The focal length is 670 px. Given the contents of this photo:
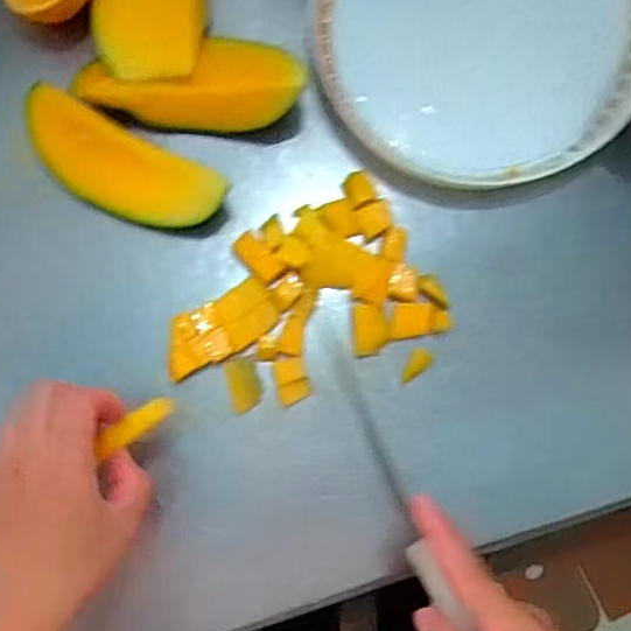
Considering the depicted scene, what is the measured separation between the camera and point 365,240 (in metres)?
0.44

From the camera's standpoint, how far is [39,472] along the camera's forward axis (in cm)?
30.8

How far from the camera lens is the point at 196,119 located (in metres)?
0.42

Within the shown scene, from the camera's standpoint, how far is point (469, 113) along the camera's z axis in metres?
0.45

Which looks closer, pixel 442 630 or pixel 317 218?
pixel 442 630

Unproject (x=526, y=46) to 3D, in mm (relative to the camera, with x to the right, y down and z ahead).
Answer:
(128, -162, 456)

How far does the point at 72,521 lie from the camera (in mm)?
306

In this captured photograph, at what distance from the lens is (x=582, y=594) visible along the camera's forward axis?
1.20m

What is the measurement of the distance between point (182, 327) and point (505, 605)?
24.1 centimetres

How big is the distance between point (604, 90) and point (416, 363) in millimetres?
201

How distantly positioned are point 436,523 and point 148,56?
1.022 feet

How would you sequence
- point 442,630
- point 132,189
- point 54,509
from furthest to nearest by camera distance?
point 132,189, point 442,630, point 54,509

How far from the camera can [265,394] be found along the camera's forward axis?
428 mm

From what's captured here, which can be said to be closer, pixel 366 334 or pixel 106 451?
pixel 106 451

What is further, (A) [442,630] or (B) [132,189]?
(B) [132,189]

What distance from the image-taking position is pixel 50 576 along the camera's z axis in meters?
0.29

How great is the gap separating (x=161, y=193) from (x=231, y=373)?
11.7 cm

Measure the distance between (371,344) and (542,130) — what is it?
0.551 ft

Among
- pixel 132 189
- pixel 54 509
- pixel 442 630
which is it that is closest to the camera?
pixel 54 509

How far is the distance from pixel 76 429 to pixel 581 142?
0.34 meters

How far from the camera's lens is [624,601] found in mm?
1207

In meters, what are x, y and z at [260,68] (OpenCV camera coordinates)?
(-0.034, -0.144, 0.427)

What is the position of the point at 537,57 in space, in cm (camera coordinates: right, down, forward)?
(13.4, -15.4, 45.4)
